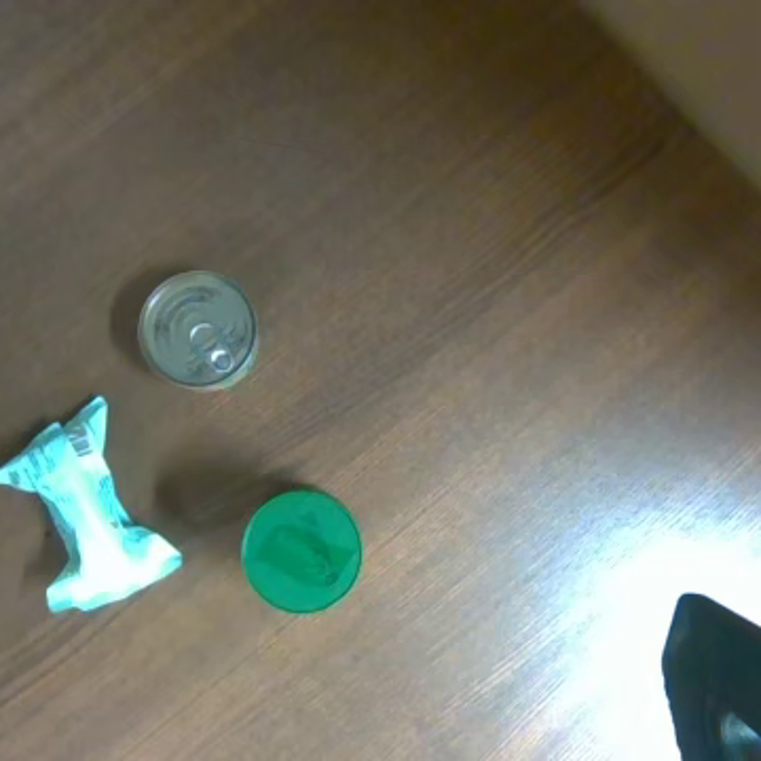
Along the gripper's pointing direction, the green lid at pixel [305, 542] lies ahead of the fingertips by 22.9 cm.
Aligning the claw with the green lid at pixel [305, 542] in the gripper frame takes 0.9 cm left and 16.4 cm down.
